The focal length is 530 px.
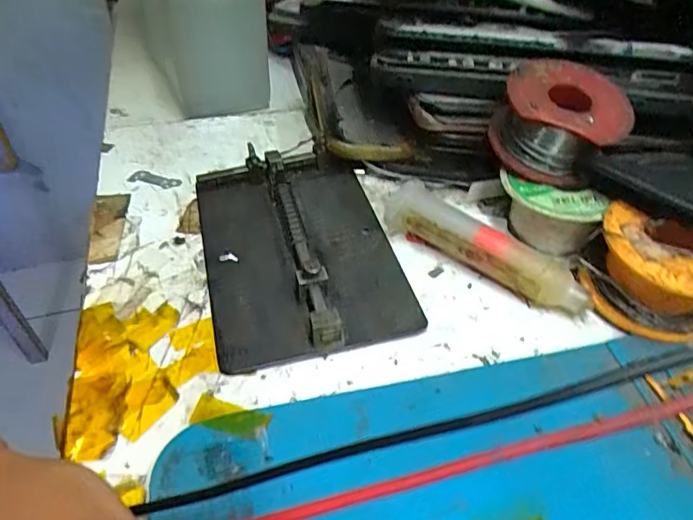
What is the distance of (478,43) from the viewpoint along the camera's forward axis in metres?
0.247

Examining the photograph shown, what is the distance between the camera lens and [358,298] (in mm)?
216

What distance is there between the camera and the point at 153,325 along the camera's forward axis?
20.4 centimetres

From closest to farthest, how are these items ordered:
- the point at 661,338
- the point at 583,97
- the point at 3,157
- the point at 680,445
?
the point at 680,445, the point at 661,338, the point at 583,97, the point at 3,157

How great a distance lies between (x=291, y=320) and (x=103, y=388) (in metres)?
0.070

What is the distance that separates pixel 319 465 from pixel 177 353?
0.271 ft

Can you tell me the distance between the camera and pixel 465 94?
248mm

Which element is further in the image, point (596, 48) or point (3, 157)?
point (3, 157)

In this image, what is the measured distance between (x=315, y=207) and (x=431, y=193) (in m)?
0.062

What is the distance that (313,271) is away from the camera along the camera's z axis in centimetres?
20.3

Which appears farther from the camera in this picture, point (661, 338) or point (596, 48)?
point (596, 48)

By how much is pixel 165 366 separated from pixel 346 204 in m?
0.108

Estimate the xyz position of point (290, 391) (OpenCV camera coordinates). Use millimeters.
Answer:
(-19, 46, 185)

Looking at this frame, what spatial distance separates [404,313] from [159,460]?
10.1 cm

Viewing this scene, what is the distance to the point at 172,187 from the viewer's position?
0.267 m

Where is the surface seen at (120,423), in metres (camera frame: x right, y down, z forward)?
(-0.074, 0.054, 0.175)

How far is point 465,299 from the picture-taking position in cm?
21.8

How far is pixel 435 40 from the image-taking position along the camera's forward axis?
0.250 metres

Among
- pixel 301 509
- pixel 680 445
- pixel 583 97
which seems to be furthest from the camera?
pixel 583 97

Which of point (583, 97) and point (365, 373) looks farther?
point (583, 97)

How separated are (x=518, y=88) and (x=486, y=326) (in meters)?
0.099

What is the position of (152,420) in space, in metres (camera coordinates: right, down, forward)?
(-0.064, 0.053, 0.176)

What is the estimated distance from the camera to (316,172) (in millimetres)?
269
